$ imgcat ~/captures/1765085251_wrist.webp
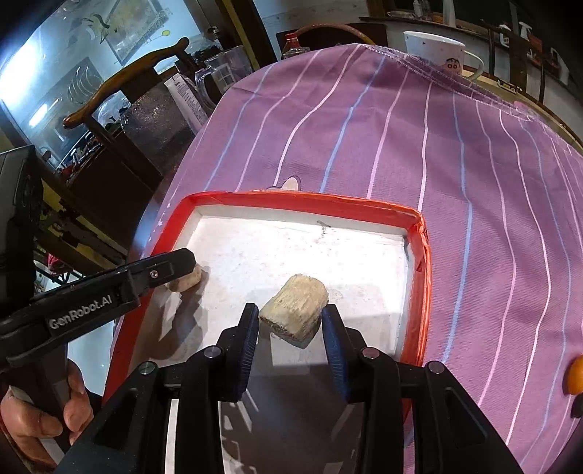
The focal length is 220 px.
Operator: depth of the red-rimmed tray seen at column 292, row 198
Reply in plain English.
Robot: The red-rimmed tray seen at column 292, row 198 has a depth from the camera of 6.1 inches.
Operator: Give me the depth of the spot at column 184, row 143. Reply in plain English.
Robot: The spot at column 184, row 143 appears at a camera distance of 20.4 inches.
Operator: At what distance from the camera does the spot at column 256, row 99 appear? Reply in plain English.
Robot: Measured from the camera, the spot at column 256, row 99 is 9.0 inches away.
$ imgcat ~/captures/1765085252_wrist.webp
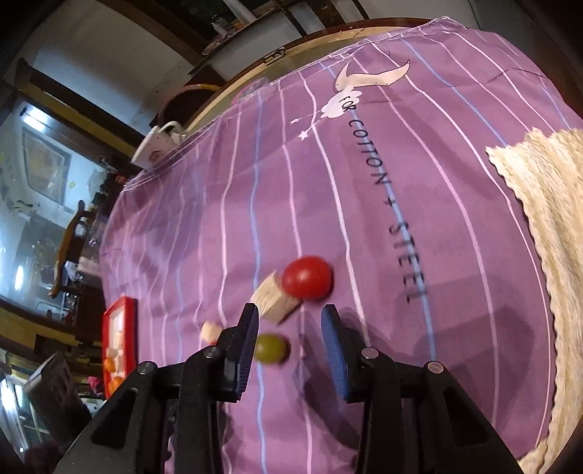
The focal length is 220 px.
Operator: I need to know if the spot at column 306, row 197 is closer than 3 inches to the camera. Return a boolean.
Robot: False
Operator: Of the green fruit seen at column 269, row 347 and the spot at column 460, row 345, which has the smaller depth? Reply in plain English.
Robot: Between the green fruit seen at column 269, row 347 and the spot at column 460, row 345, the one closer to the camera is the spot at column 460, row 345.
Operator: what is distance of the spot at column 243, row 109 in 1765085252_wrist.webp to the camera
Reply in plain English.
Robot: The distance between the camera and the spot at column 243, row 109 in 1765085252_wrist.webp comes out to 13.2 inches.
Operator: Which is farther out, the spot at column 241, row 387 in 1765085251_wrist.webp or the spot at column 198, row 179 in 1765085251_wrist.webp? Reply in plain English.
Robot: From the camera's viewpoint, the farther of the spot at column 241, row 387 in 1765085251_wrist.webp and the spot at column 198, row 179 in 1765085251_wrist.webp is the spot at column 198, row 179 in 1765085251_wrist.webp.
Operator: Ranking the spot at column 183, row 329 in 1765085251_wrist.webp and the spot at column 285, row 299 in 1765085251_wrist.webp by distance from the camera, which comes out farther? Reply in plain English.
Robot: Ranking the spot at column 183, row 329 in 1765085251_wrist.webp and the spot at column 285, row 299 in 1765085251_wrist.webp by depth, the farther comes out as the spot at column 183, row 329 in 1765085251_wrist.webp.
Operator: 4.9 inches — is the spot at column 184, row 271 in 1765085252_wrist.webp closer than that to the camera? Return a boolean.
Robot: False
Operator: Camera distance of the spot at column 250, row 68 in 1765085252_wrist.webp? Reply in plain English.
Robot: The spot at column 250, row 68 in 1765085252_wrist.webp sits 23.6 inches from the camera.
